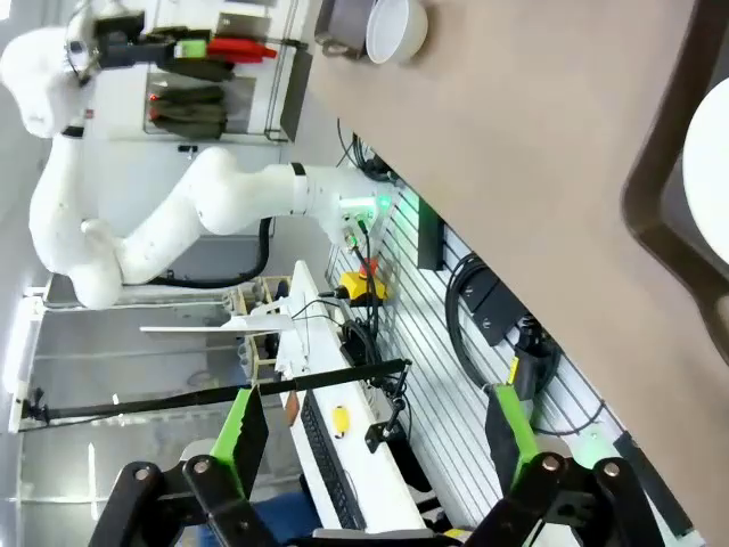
> Give the depth of the surface at (537, 509) relative to the camera. Give it in centimeters. Digits only.
7.6
> How much extra distance from the camera does the surface at (295, 294) have compared with the surface at (457, 188) (centimeters)? Digits only.
79.9
> the depth at the surface at (608, 268) (centimeters)? Digits only.
29.2
> how much farther is the surface at (142, 204) compared to the surface at (162, 350)
Give it in centimeters. Digits only.
86.7
> Please report the distance between the lens and the surface at (379, 266). Give it in centimeters. Digits only.
92.4
